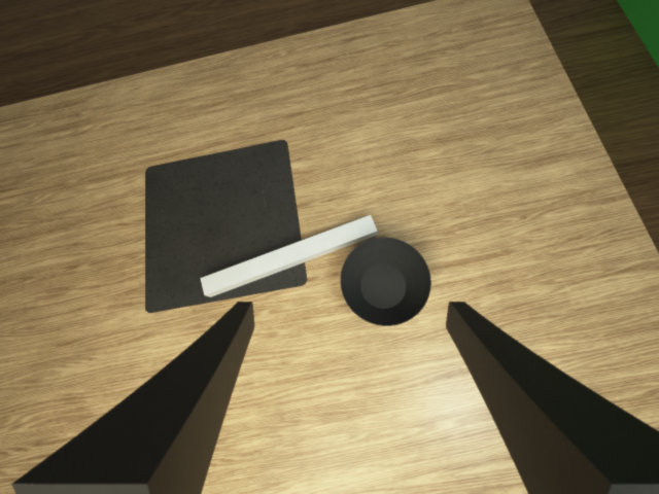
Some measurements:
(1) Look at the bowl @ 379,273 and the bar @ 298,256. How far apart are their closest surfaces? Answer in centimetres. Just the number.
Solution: 2.9
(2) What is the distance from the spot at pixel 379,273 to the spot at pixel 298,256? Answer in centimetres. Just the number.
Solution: 13.5
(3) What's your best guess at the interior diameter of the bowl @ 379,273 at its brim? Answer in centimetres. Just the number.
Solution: 13.0
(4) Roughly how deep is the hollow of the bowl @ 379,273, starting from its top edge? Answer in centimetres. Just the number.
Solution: 5.2
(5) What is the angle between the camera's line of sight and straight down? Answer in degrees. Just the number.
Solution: 17
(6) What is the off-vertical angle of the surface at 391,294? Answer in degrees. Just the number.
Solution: 90
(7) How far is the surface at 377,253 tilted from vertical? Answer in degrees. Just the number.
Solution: 31
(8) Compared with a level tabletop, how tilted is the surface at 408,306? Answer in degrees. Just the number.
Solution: 59
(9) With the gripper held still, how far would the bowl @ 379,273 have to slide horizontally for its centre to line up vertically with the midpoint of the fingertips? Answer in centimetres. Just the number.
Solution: 8.5
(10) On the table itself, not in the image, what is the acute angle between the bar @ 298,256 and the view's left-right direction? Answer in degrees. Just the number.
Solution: 20
